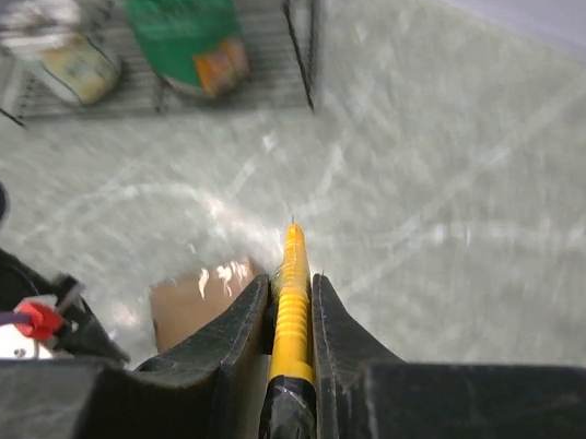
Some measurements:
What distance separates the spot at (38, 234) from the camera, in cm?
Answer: 56.4 cm from the camera.
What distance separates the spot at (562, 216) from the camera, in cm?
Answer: 44.4 cm from the camera.
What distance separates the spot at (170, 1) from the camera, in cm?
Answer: 47.1 cm from the camera.
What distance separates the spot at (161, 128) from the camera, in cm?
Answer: 58.1 cm from the camera.
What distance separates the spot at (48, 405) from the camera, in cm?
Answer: 3.2 cm from the camera.
